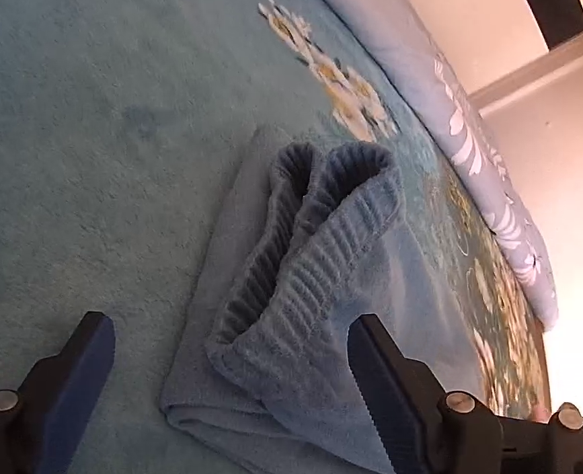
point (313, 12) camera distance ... 16.9 inches
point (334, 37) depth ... 17.6 inches
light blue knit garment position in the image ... (308, 313)
